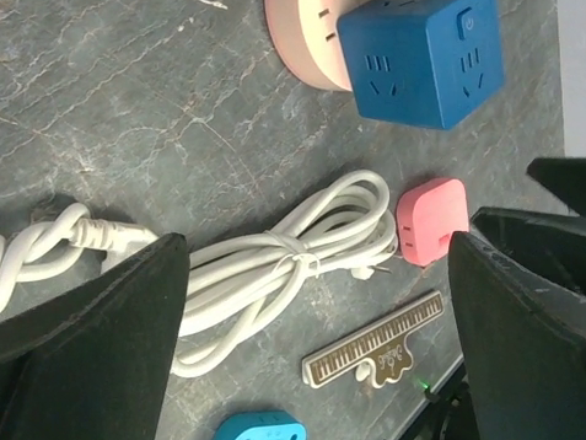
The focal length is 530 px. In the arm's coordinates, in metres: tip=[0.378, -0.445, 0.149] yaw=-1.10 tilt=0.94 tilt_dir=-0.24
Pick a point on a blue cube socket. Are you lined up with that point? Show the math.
Blue cube socket: pixel (420, 41)
Where the gripper would land if lowered vertically: (123, 171)
Offset right in the image ≈ 0.110 m
Offset up in the image ≈ 0.057 m
Image right, in the arm's axes = (cos(yaw), sin(yaw)) = (cos(-1.10), sin(-1.10)) = (0.454, -0.891)
Image up, in the arm's axes = (-sin(yaw), cos(yaw)) = (0.891, 0.454)
Move = offset right · image right + offset up · image up = 0.110 · (0.454, -0.891) + 0.057 · (0.891, 0.454) = (0.101, -0.072) m
New position = tip + move = (0.378, -0.445) + (0.101, -0.072) = (0.479, -0.517) m
Length of the move = √(0.101² + (-0.072)²) = 0.124 m
Lined up (within 0.02 m)? 0.124 ≥ 0.02, so no
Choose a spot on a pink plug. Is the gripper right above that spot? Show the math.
Pink plug: pixel (431, 205)
Where the gripper would land if lowered vertically: (123, 171)
Offset right in the image ≈ 0.221 m
Offset up in the image ≈ -0.058 m
Image right, in the arm's axes = (cos(yaw), sin(yaw)) = (cos(-1.10), sin(-1.10)) = (0.454, -0.891)
Image up, in the arm's axes = (-sin(yaw), cos(yaw)) = (0.891, 0.454)
Move = offset right · image right + offset up · image up = 0.221 · (0.454, -0.891) + (-0.058) · (0.891, 0.454) = (0.049, -0.223) m
New position = tip + move = (0.378, -0.445) + (0.049, -0.223) = (0.427, -0.668) m
Length of the move = √(0.049² + (-0.223)²) = 0.228 m
Lined up (within 0.02 m)? 0.228 ≥ 0.02, so no
